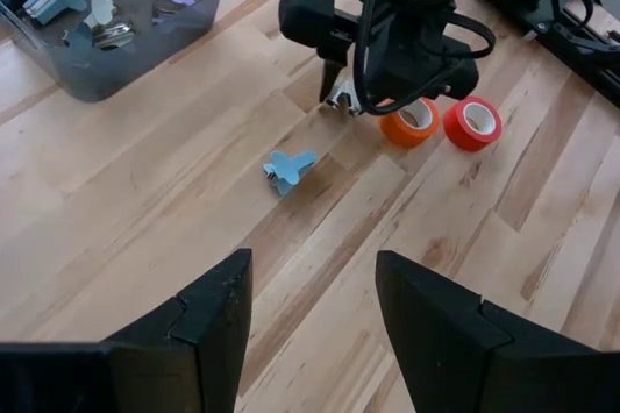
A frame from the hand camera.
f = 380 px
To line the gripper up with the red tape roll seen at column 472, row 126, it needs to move 21.9 centimetres to the right.
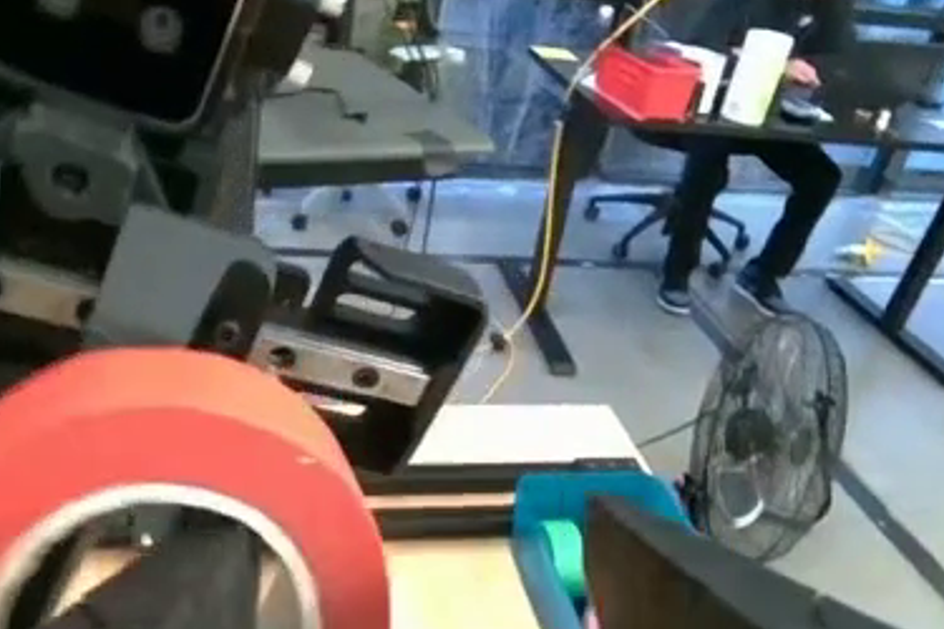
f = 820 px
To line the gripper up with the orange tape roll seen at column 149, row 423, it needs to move 3.4 centimetres to the left.
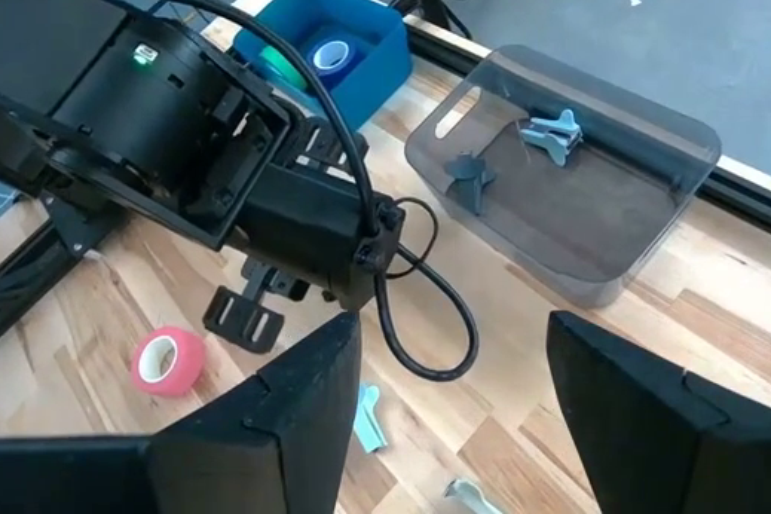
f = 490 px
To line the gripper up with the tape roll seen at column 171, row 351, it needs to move 24.7 centimetres to the left.
